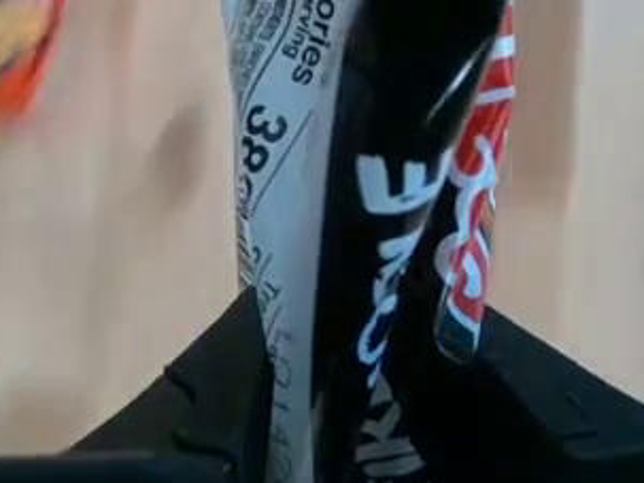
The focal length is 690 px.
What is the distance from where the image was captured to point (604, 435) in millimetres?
65

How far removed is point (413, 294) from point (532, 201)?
211 millimetres

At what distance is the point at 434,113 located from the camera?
0.208ft

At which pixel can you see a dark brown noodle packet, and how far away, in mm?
(381,156), 64 mm

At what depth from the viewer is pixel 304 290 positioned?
0.069 metres

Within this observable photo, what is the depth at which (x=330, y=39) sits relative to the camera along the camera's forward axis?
65mm

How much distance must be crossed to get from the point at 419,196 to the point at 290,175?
1.3 centimetres

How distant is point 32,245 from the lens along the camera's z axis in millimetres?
272

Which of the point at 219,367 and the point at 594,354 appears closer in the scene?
the point at 219,367

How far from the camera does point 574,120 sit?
0.268 m

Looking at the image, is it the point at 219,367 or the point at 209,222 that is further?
the point at 209,222

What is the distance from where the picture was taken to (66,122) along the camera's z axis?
0.272 meters

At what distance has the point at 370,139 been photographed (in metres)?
0.064

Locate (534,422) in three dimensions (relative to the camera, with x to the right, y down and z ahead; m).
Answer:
(0.020, 0.017, 0.067)

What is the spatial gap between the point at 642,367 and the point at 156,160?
7.93 inches

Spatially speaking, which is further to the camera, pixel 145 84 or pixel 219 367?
pixel 145 84

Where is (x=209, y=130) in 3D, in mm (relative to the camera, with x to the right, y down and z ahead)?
(-45, -44, 271)

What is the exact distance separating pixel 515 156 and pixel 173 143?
0.134 meters
